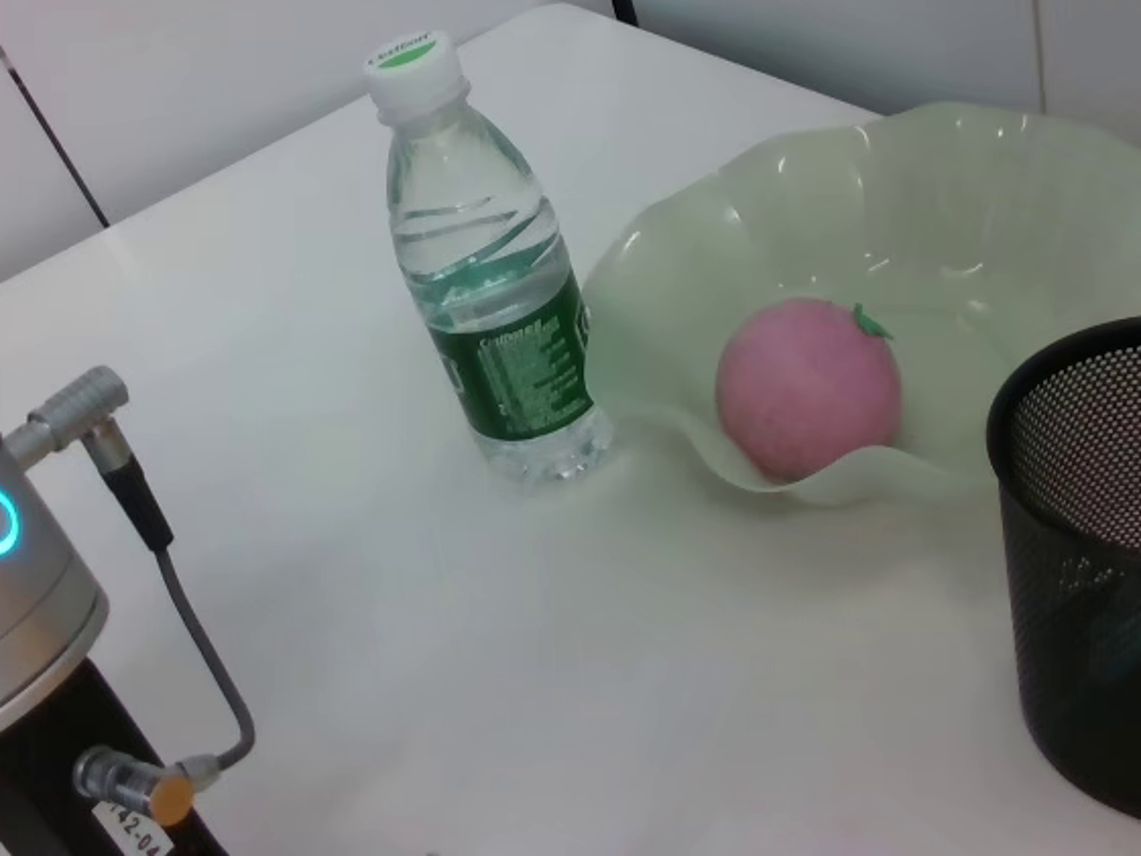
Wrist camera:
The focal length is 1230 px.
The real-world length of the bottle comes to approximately 7.1 inches.
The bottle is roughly 2.3 inches across.
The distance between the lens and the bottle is 17.0 inches.
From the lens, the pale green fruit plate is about 19.4 inches away.
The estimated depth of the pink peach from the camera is 16.0 inches.
